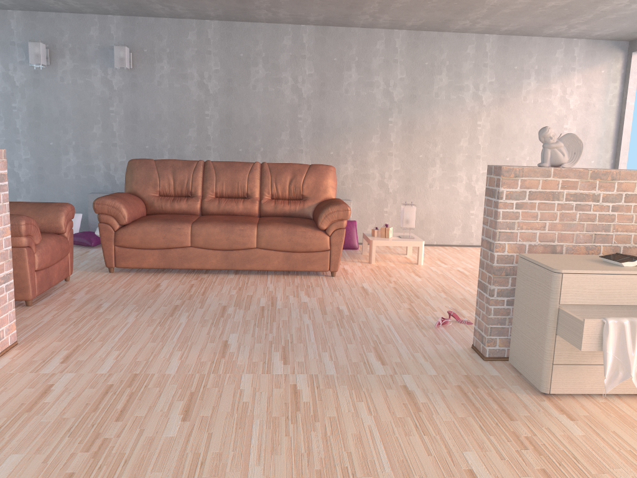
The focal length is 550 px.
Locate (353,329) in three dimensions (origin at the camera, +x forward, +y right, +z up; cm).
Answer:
(347, 22, -57)

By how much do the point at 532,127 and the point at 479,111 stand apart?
67 centimetres

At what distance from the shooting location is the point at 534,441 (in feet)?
7.16

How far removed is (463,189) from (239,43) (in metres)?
3.08

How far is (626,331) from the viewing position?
231cm

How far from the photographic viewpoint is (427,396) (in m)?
2.55

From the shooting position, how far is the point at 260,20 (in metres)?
6.03

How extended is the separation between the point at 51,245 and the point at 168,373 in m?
1.82

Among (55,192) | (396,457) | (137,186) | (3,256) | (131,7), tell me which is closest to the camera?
(396,457)

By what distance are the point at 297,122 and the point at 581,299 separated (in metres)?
4.38

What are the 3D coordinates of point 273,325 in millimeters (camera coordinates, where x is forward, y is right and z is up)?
(3501, -286, -547)

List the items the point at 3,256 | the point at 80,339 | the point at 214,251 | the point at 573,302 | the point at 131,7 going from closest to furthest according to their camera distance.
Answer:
the point at 573,302, the point at 3,256, the point at 80,339, the point at 214,251, the point at 131,7

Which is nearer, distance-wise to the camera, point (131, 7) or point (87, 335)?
point (87, 335)

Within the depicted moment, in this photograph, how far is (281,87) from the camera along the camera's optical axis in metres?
6.25

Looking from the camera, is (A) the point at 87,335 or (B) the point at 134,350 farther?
(A) the point at 87,335

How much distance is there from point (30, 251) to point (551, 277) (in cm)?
318

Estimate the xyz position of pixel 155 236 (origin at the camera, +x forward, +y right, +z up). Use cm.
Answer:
(467, -138, 2)

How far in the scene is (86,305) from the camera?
12.4 feet

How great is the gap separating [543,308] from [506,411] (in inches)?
20.4

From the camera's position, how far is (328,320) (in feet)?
11.9

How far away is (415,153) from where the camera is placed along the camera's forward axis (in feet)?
21.2

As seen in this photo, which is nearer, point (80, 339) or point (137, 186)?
point (80, 339)

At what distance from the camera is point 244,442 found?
82.7 inches
